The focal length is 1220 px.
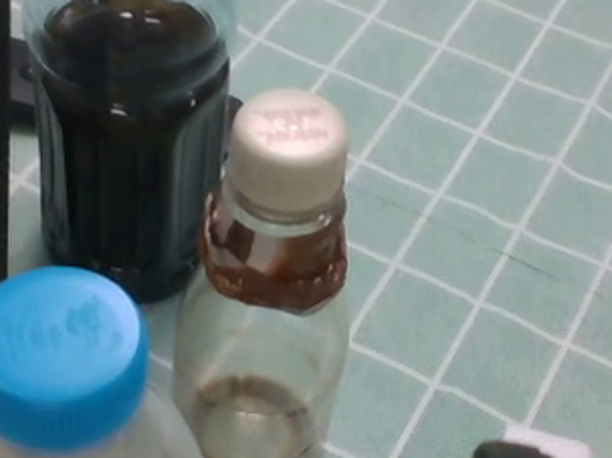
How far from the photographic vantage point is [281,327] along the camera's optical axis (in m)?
0.360

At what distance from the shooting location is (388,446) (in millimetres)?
446

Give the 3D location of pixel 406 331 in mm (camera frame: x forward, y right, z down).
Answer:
(480, 40, 41)

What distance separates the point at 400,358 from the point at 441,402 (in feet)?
0.079

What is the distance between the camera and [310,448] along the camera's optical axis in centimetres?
41.8

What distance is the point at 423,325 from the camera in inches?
19.02

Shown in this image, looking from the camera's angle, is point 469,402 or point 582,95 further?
point 582,95

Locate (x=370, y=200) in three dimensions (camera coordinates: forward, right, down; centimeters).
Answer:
(52.3, 2.8, -1.2)

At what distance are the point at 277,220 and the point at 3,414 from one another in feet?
0.470

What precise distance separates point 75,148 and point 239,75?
16.0cm

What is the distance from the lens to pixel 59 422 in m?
0.199

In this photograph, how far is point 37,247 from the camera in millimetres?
496

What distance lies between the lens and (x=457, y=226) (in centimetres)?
51.9

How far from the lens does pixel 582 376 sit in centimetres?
47.5

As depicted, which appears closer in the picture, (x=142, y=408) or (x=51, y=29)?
(x=142, y=408)

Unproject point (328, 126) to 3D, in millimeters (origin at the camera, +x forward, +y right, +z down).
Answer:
(323, 6, -27)

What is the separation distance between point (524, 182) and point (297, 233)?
0.743 feet

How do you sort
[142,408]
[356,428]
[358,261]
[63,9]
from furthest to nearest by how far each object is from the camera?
[358,261] > [356,428] > [63,9] > [142,408]

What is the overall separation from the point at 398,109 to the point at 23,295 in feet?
1.217

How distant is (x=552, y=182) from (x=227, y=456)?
0.211 metres

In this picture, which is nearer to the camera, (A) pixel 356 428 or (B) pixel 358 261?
(A) pixel 356 428

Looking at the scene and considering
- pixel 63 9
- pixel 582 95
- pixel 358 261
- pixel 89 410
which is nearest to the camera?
pixel 89 410

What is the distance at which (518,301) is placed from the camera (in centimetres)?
49.5
